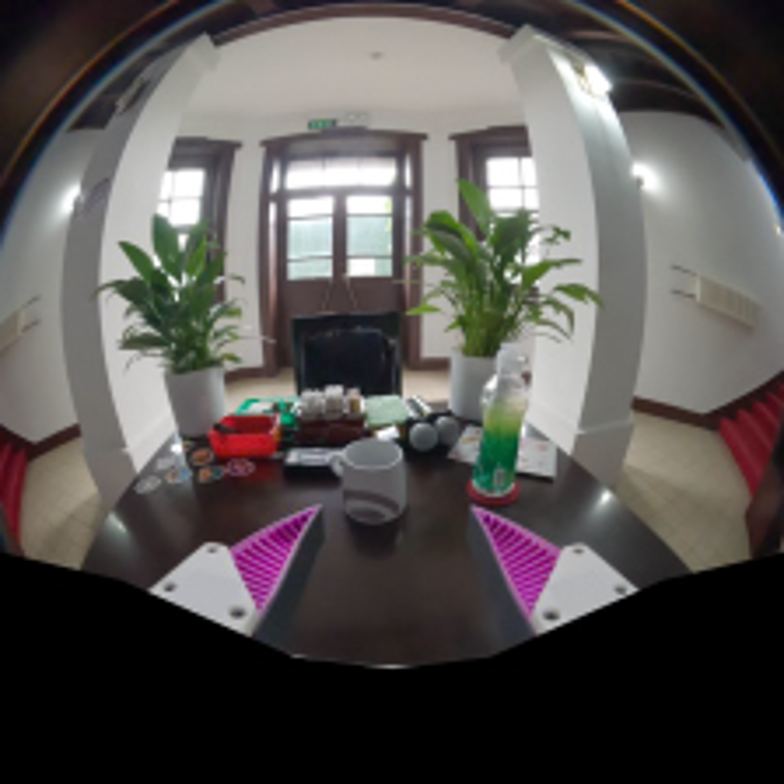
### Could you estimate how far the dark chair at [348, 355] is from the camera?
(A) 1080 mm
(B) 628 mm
(A) 1080 mm

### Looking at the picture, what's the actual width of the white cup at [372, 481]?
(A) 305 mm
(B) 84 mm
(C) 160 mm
(B) 84 mm

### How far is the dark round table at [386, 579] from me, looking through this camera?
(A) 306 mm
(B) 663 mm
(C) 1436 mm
(A) 306 mm

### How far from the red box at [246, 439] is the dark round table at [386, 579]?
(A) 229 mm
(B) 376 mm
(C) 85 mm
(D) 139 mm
(B) 376 mm

